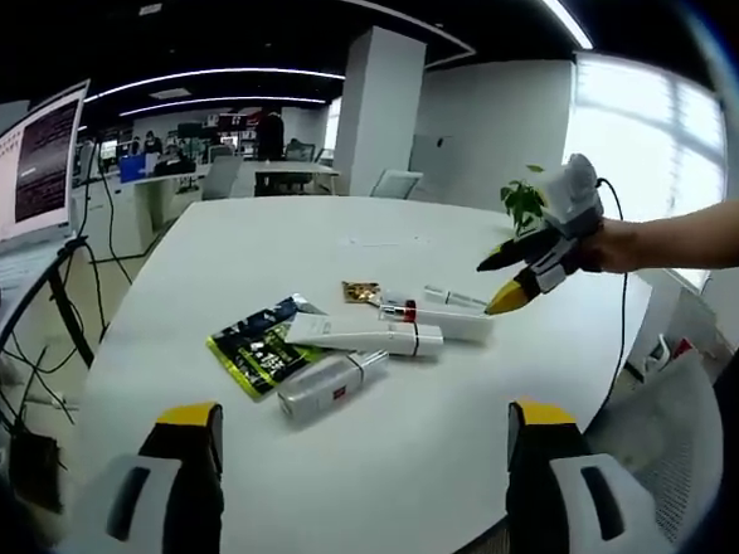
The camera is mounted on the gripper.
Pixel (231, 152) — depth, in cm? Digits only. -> 336.6
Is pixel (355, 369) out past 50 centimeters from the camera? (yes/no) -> No.
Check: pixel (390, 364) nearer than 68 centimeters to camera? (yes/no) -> Yes.
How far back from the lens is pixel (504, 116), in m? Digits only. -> 2.352
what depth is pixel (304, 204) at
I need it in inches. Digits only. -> 37.4
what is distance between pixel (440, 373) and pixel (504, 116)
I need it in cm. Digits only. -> 319.1
